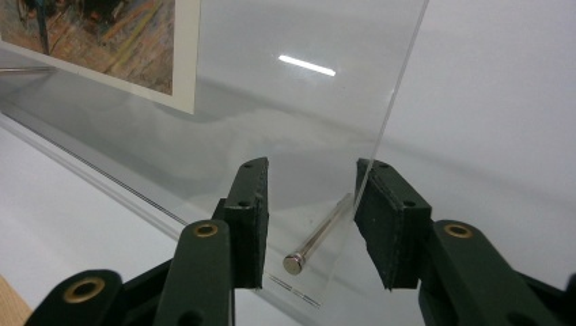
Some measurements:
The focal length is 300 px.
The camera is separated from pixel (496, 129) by 182 mm.
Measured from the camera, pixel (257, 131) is 214 mm away.
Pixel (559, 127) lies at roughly 177 mm from the camera.
